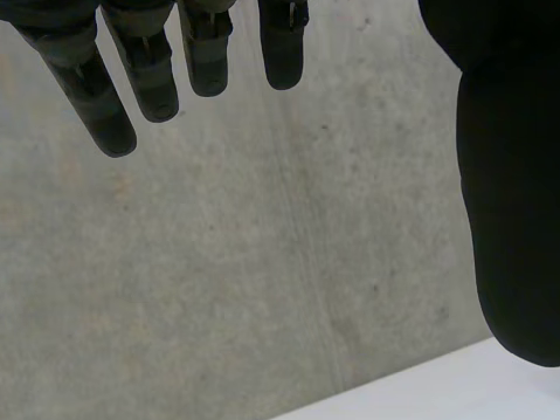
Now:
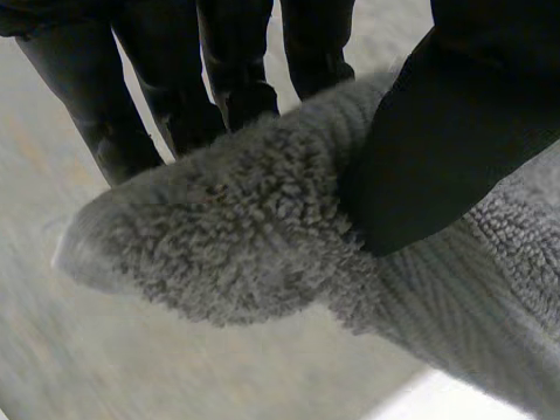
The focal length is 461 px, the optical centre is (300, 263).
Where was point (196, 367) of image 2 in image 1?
[95, 333]
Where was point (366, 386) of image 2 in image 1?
[250, 402]
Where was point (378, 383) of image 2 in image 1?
[262, 402]
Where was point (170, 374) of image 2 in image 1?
[67, 331]
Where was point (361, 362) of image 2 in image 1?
[254, 378]
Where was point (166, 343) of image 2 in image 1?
[74, 301]
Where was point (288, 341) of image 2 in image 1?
[192, 336]
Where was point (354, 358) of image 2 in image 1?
[248, 373]
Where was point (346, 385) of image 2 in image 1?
[232, 395]
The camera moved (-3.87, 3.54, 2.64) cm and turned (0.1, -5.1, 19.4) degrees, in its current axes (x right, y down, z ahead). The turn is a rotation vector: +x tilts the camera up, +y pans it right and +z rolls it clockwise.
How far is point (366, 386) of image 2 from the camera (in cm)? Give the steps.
Match in image 1: (250, 402)
Lens distortion: small
Corrected for the turn = (250, 402) rotated by (-0.1, 5.1, -19.4) degrees = (339, 405)
Shift in x = 339 - 366 = -27 px
Pixels from centre = 339 - 300 = 39 px
Depth = (focal length * move right - pixels from centre * move ahead) / shift = (461 * (-3.87) - 39 * 2.64) / (-27) = (-1784.07 - 102.96) / (-27) = -1887.03 / (-27) = 69.9 cm
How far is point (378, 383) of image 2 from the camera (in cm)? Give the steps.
Match in image 1: (262, 402)
Lens distortion: small
Corrected for the turn = (262, 402) rotated by (-0.1, 5.1, -19.4) degrees = (351, 401)
Shift in x = 351 - 378 = -27 px
Pixels from centre = 351 - 300 = 51 px
Depth = (focal length * move right - pixels from centre * move ahead) / shift = (461 * (-3.87) - 51 * 2.64) / (-27) = (-1784.07 - 134.64) / (-27) = -1918.71 / (-27) = 71.1 cm
